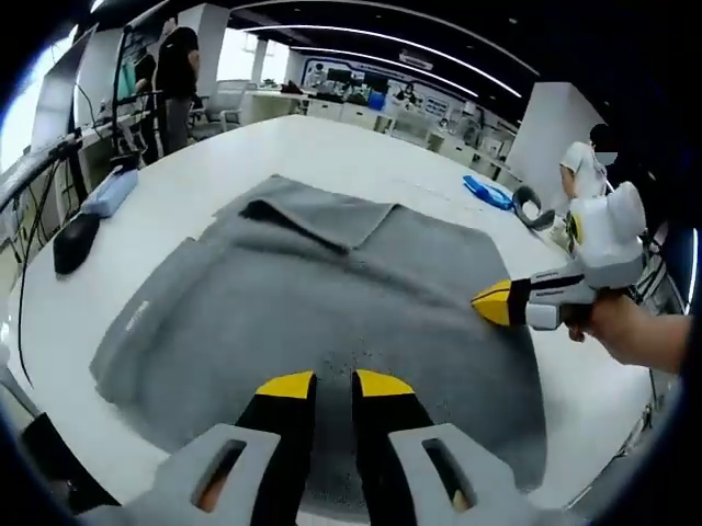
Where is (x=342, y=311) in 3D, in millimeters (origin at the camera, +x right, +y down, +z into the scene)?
(0, 34, 176)

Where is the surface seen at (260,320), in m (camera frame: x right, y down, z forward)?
(-0.059, 0.038, 0.156)

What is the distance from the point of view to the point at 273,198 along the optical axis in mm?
279

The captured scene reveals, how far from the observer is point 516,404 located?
5.17 inches

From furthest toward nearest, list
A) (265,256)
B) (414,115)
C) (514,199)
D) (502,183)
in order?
(502,183) → (414,115) → (514,199) → (265,256)

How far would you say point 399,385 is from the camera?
8.6 cm

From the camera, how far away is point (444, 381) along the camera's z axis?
14.2cm

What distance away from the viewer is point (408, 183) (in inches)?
17.62

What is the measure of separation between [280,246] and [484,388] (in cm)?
22.1

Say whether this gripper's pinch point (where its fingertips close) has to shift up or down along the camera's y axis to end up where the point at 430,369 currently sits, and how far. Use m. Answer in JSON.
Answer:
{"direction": "down", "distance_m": 0.024}

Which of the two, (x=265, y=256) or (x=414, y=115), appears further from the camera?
(x=414, y=115)

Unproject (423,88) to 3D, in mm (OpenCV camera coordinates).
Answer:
(2097, -4631, 4425)

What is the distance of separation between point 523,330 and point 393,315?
172 millimetres

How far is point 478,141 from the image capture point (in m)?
2.677

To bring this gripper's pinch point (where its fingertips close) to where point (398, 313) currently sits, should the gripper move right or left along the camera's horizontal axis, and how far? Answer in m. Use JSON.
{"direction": "right", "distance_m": 0.047}

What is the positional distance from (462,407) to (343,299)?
4.98 inches

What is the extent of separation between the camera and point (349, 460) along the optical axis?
9.5cm

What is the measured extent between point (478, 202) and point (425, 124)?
2346 millimetres

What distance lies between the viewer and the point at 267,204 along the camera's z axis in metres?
0.256

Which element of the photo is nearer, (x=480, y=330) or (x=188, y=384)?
(x=188, y=384)

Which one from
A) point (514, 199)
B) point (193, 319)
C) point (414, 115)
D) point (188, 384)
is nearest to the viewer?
point (188, 384)

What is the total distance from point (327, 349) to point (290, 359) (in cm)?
2.6

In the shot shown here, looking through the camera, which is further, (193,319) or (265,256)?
(265,256)

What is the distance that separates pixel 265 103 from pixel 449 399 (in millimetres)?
3456

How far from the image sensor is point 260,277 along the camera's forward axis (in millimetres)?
184

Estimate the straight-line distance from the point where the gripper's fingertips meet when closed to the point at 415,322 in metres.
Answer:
0.081

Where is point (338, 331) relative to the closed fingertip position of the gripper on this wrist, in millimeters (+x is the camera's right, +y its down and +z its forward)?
(-1, -4, 37)
